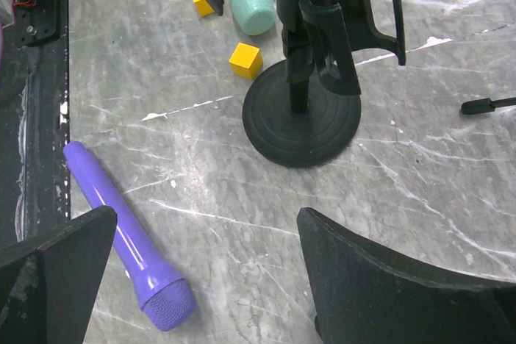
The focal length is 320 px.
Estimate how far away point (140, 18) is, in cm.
41.4
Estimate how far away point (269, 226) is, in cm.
31.1
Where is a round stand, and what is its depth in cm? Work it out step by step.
Pixel: (300, 140)
Endpoints: (247, 93), (347, 145)
Size in pixels = sqrt((347 - 247)^2 + (145 - 93)^2) = 113 px
True size ≈ 11.4 cm
Depth = focal length * true size / size in pixels = 320 * 11.4 / 113 = 32.3 cm
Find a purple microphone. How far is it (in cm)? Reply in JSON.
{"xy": [165, 297], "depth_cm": 27.9}
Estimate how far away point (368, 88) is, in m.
0.314
